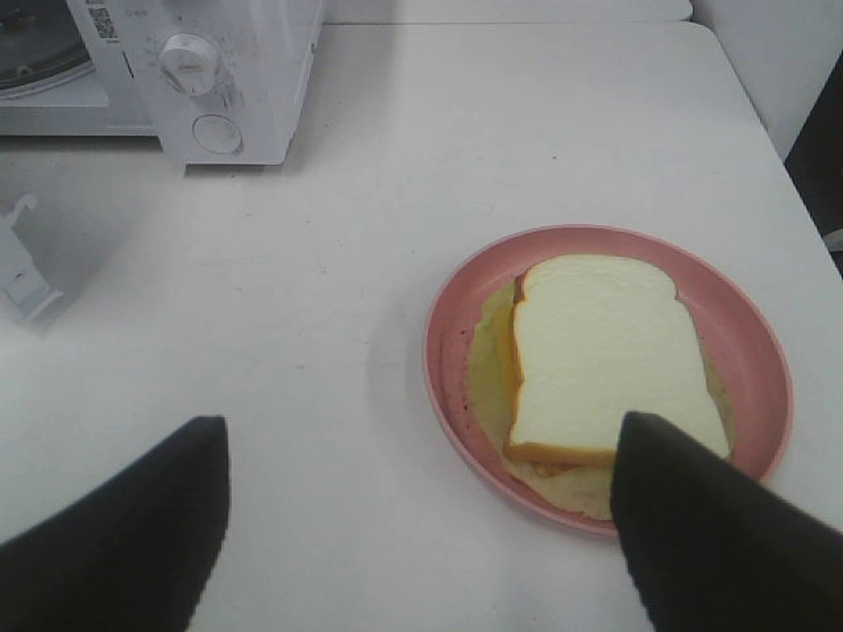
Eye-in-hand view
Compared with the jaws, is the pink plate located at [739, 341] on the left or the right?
right
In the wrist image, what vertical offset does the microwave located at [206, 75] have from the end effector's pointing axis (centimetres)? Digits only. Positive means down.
-4.9
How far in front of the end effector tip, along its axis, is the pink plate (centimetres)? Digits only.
26.8
